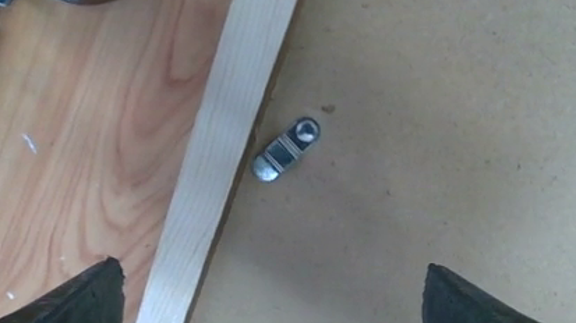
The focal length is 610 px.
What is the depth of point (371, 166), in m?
0.172
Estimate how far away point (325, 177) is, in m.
0.177
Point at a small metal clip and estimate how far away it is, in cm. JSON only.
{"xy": [292, 144], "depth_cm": 17.1}
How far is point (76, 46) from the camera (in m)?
0.181
